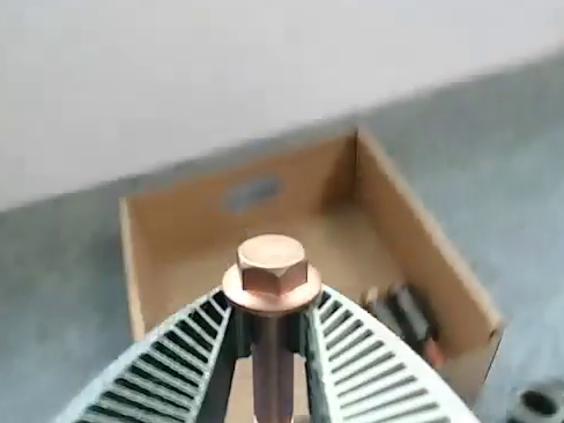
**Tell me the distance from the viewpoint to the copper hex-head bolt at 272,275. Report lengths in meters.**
0.106 meters

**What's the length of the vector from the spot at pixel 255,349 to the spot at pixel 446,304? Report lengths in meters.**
0.212 meters

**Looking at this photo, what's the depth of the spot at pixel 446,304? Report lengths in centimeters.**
30.1 centimeters

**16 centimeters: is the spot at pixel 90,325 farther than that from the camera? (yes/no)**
yes

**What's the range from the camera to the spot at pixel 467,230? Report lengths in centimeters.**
40.7 centimeters

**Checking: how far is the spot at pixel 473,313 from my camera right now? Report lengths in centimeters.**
27.4 centimeters

